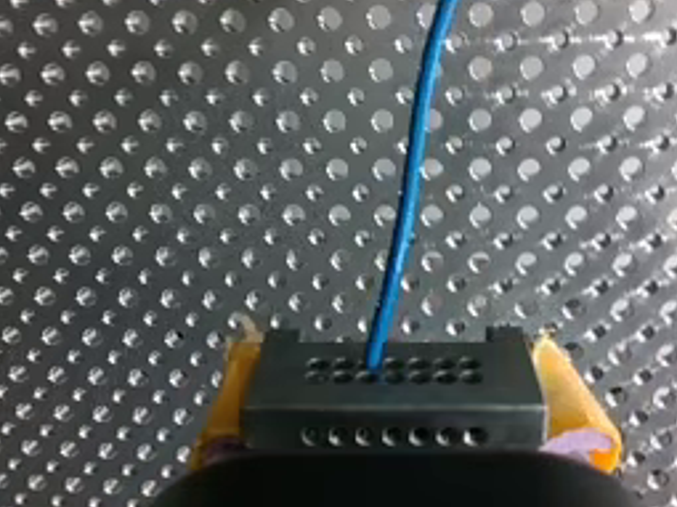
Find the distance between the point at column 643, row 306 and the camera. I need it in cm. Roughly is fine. 33 centimetres
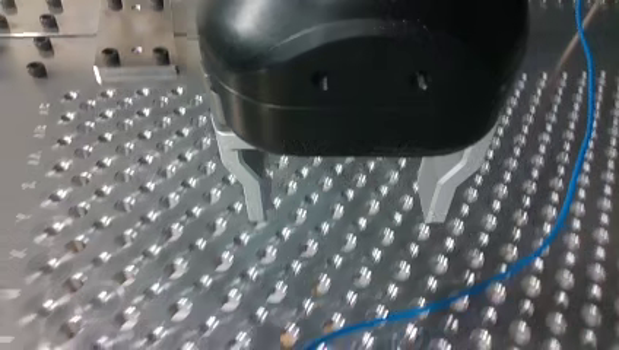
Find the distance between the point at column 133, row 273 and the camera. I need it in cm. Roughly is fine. 19 centimetres
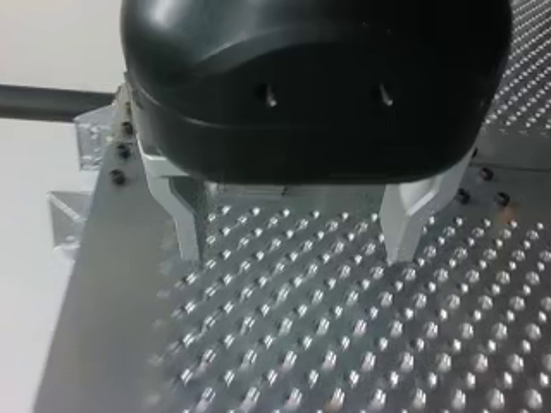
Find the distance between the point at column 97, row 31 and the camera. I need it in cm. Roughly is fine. 55 centimetres
